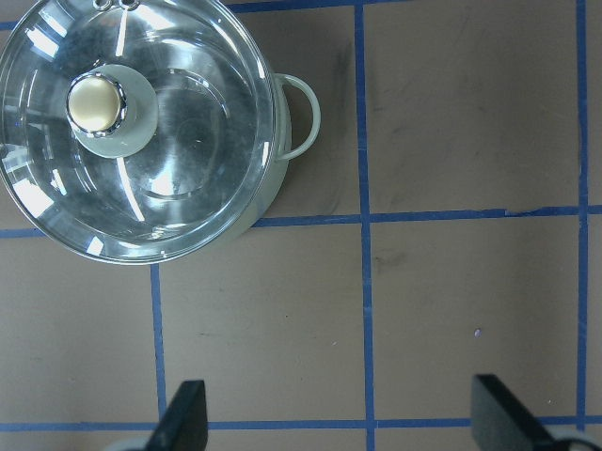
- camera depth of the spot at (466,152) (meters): 0.477
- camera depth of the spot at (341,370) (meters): 0.501
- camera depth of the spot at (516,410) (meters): 0.119
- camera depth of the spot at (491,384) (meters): 0.135
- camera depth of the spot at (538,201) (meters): 0.476
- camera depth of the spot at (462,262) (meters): 0.486
